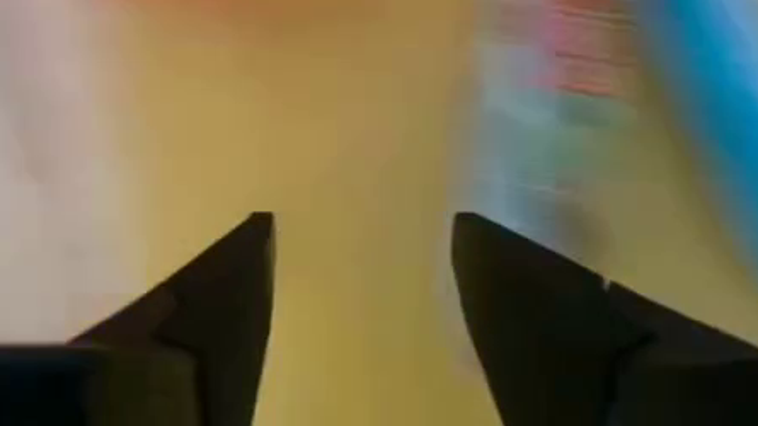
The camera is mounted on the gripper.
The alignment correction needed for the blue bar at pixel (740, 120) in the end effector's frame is 10.7 cm to the right and 0.8 cm up.
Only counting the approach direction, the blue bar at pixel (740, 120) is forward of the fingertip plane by 4.7 cm.
